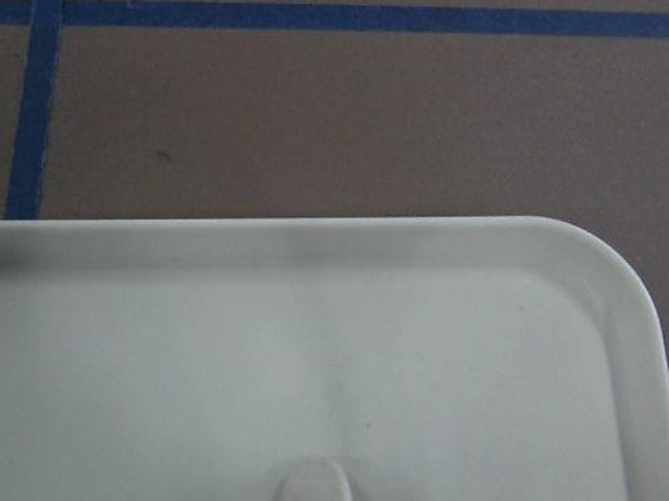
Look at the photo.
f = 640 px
Operator: How far back from the lens is the spot at pixel 141,468?
Robot: Looks like 16.7 cm.
Operator: Depth estimate for the spot at pixel 423,443, please.
Robot: It's 17.5 cm away.
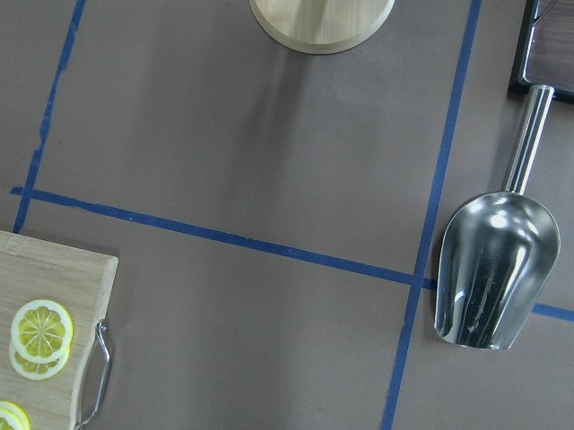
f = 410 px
Operator: How far back from the lens is the spot at pixel 493,48?
Robot: Looks like 41.2 cm.
Operator: Depth estimate for the spot at pixel 439,133, please.
Robot: It's 40.8 cm away.
